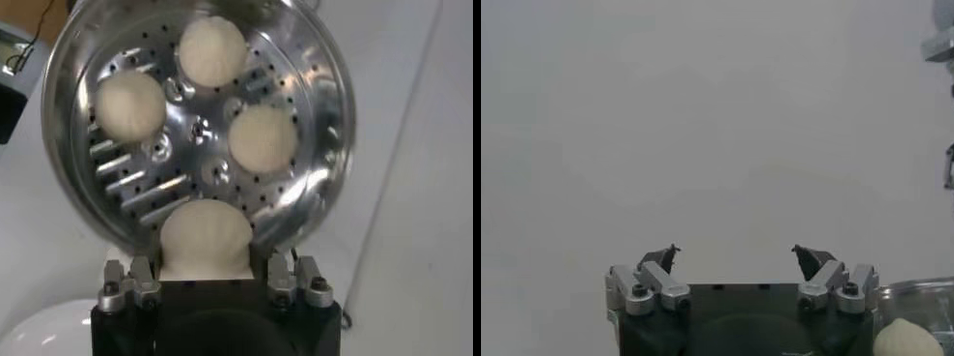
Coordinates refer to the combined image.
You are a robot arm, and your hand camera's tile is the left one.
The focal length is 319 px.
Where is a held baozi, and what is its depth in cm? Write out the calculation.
Position in the image: (206, 235)
Edge pixels: (160, 239), (250, 239)
Size in pixels = 250 − 160 = 90 px
Real size ≈ 6.6 cm
Distance = focal length × real size ÷ size in pixels = 319 × 6.6 ÷ 90 = 23.4 cm
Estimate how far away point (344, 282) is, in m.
0.520
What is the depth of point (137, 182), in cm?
35.3
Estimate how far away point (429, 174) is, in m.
0.556
